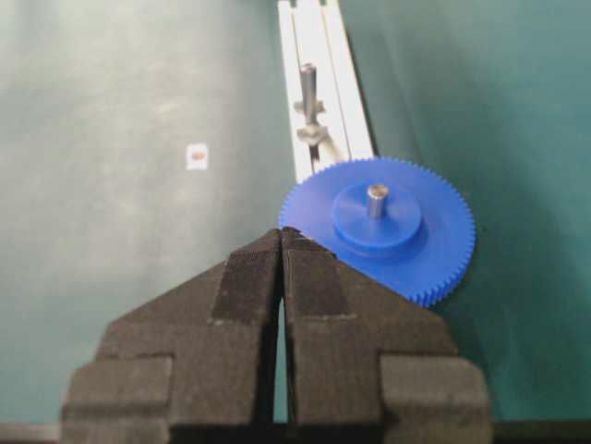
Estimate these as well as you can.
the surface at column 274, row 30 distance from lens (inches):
24.9
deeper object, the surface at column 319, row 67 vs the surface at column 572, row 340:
surface at column 319, row 67
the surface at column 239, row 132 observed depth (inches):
20.8
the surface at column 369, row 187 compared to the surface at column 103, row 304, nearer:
surface at column 369, row 187
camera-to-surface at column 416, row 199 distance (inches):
15.5
